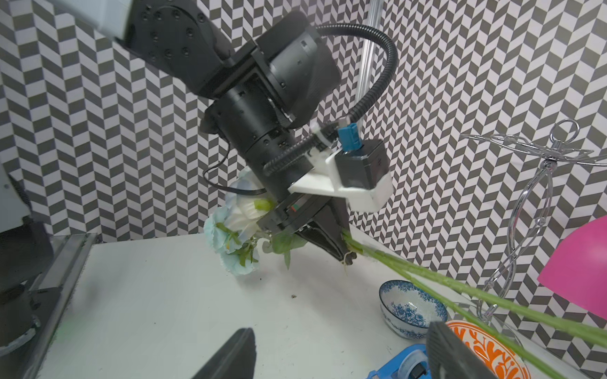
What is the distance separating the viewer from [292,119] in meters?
0.234

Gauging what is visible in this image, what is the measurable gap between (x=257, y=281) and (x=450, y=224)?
1.577 feet

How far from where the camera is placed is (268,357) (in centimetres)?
32.9

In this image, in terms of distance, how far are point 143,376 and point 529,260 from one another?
66.8 cm

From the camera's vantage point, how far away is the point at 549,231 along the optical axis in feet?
1.317

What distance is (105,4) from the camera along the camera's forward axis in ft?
0.676

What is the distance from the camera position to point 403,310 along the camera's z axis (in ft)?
1.369

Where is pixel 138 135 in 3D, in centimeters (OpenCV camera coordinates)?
(-36.6, -11.0, 56.9)

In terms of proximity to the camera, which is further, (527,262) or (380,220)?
(380,220)

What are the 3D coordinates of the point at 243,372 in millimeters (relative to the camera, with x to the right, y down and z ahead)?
(-22, 62, 83)

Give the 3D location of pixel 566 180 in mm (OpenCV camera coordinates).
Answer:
(484, -16, 386)

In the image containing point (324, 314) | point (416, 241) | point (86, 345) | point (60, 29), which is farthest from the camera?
point (416, 241)

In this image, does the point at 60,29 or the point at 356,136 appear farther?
the point at 60,29

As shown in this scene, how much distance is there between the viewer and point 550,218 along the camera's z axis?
0.401m

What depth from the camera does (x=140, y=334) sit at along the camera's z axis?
344 millimetres

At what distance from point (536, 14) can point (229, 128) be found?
61.2cm

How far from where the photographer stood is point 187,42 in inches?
8.16

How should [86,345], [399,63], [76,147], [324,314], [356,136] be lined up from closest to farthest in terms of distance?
[356,136]
[86,345]
[324,314]
[76,147]
[399,63]

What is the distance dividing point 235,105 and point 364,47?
70.5 centimetres

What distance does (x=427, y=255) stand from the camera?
60.1 cm

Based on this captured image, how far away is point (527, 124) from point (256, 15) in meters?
0.653

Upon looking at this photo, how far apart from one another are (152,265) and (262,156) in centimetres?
41.3
